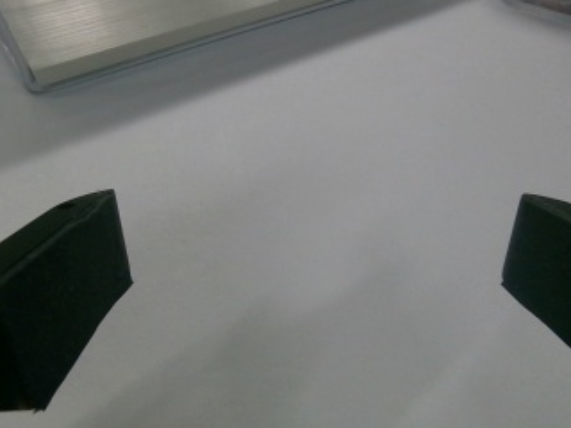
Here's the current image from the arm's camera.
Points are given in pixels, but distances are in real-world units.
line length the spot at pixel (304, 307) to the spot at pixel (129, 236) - 0.075 meters.
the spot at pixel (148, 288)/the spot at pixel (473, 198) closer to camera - The spot at pixel (148, 288).
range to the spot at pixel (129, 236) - 0.156 meters.
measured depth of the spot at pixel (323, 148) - 0.195 meters.
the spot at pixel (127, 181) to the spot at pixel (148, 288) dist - 0.055 meters.
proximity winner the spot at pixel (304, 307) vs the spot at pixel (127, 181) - The spot at pixel (304, 307).
